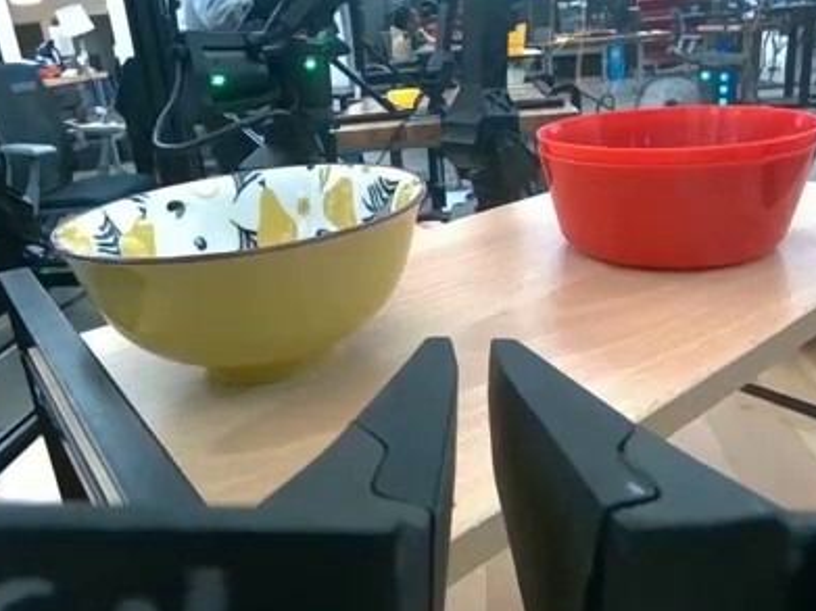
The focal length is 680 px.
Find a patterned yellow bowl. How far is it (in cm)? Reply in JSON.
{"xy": [241, 263], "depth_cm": 17.0}
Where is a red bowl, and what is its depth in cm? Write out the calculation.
Position in the image: (681, 180)
Edge pixels: (549, 187), (804, 187)
Span in pixels = 804 - 549 = 255 px
Physical span: about 10.1 cm
Depth = focal length * physical span / span in pixels = 680 * 10.1 / 255 = 26.9 cm
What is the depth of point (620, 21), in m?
3.84
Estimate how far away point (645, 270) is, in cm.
28.6
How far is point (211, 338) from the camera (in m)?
0.19
